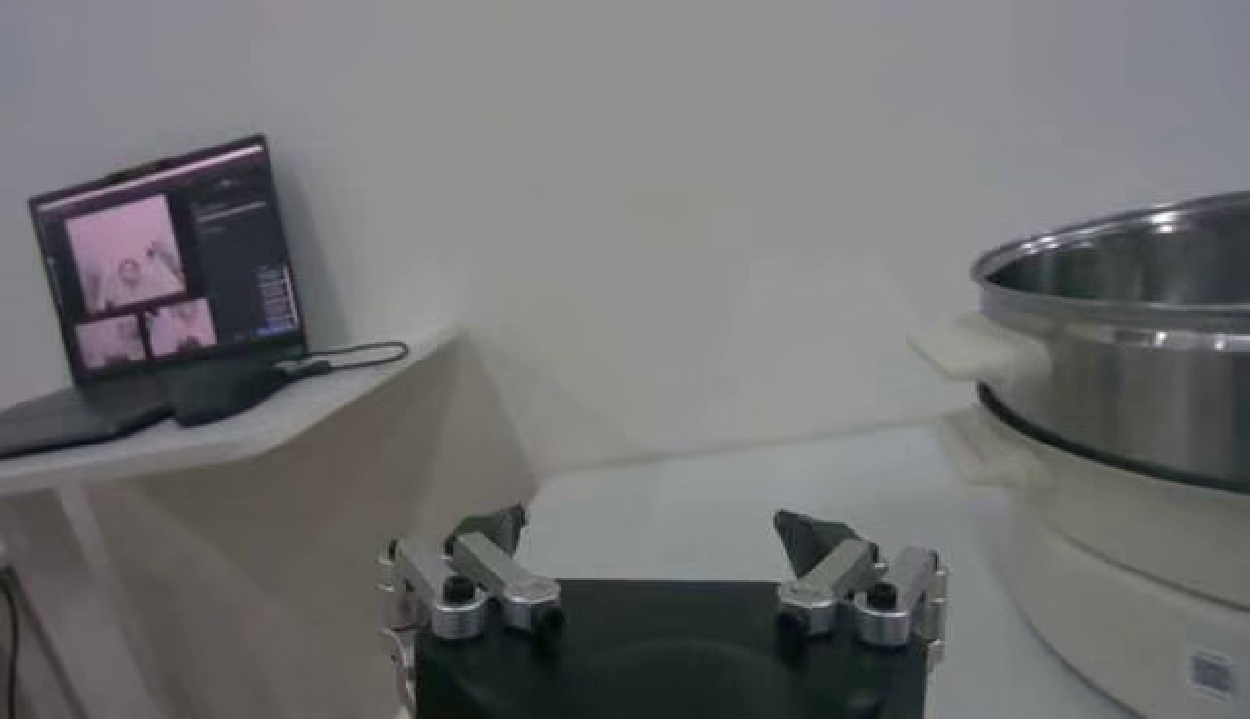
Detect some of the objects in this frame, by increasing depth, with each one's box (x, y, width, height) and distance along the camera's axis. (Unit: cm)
white electric steamer pot: [912, 195, 338, 524], 27.2 cm
black cable: [283, 340, 127, 39], 62.1 cm
black laptop: [0, 135, 305, 322], 79.2 cm

